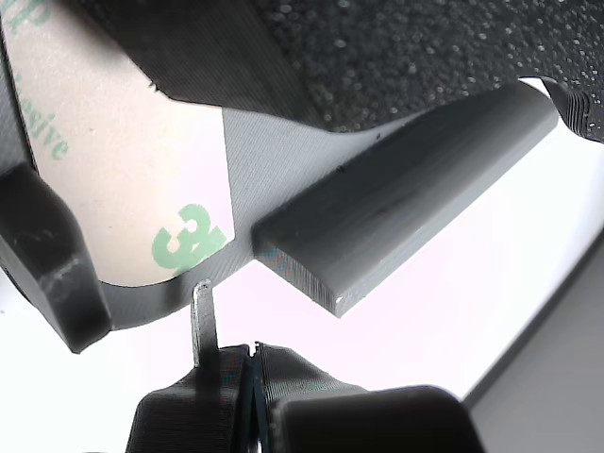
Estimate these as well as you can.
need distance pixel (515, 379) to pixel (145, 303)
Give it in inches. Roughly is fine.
27
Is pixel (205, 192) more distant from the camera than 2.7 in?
yes
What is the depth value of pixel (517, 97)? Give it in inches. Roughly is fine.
6
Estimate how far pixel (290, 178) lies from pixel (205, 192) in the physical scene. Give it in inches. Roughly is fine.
1
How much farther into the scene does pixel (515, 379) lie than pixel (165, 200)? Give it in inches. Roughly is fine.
24
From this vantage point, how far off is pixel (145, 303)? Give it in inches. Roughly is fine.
4
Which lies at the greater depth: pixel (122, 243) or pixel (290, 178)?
pixel (290, 178)
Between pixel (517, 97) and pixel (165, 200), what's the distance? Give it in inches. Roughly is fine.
4
